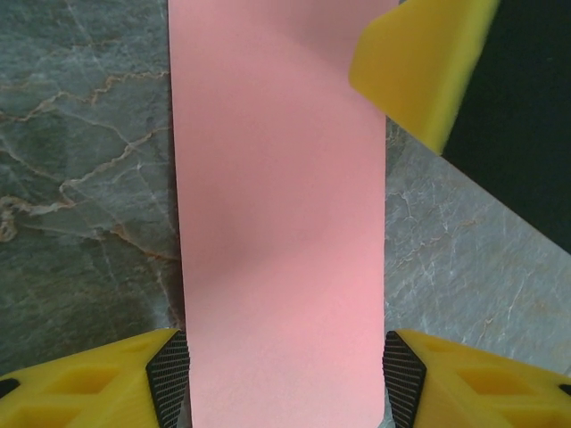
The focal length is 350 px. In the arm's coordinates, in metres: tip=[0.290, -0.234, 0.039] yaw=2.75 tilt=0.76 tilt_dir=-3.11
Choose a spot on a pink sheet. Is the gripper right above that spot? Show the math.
Pink sheet: at (280, 146)
Spot straight below the gripper: (229, 310)
Offset right in the image ≈ 0.023 m
Offset up in the image ≈ 0.053 m
Image right, in the arm's axes = (cos(yaw), sin(yaw)) = (cos(2.75), sin(2.75)) = (-0.924, 0.382)
Image up, in the arm's axes = (-sin(yaw), cos(yaw)) = (-0.382, -0.924)
Move = offset right × image right + offset up × image up = 0.023 × (-0.924, 0.382) + 0.053 × (-0.382, -0.924) = (-0.041, -0.040) m
New position = tip + move = (0.290, -0.234) + (-0.041, -0.040) = (0.249, -0.274) m
Distance to move = √((-0.041)² + (-0.040)²) = 0.057 m
Lined up (within 0.02 m)? 0.057 ≥ 0.02, so no
